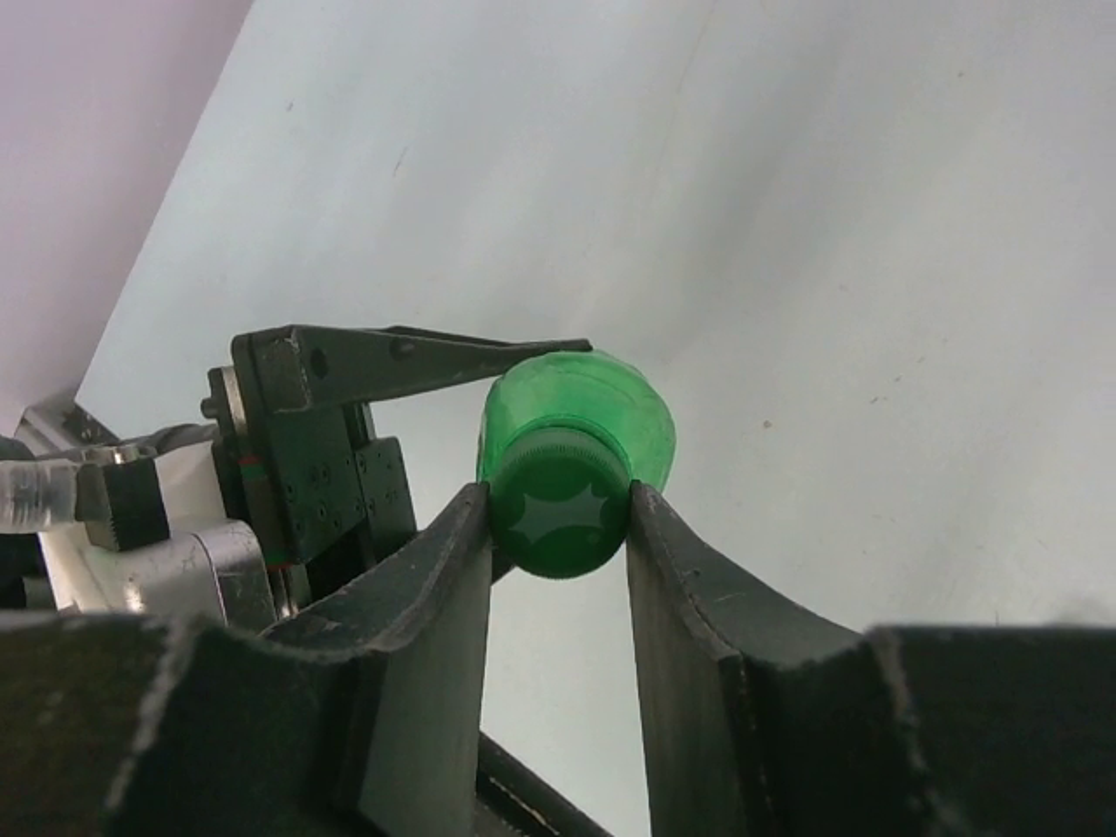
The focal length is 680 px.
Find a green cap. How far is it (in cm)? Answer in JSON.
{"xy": [560, 480], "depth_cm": 13.3}
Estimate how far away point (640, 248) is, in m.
0.432
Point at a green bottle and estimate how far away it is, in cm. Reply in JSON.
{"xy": [576, 426], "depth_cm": 14.3}
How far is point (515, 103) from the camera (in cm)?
48.7
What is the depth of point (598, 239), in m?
0.444
